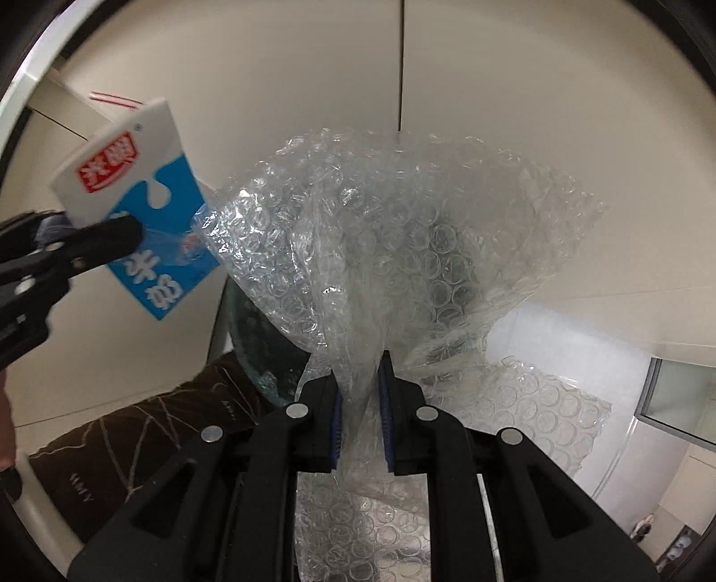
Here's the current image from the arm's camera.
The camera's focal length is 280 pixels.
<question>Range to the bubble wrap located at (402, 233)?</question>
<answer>Close to 5.4 in.</answer>
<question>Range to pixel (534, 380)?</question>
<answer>Close to 5.1 in.</answer>
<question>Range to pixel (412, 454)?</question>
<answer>Close to 2.5 in.</answer>
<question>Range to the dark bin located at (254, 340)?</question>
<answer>Close to 11.7 in.</answer>
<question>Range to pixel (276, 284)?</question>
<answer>Close to 5.1 in.</answer>
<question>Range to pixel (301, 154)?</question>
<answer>Close to 5.9 in.</answer>
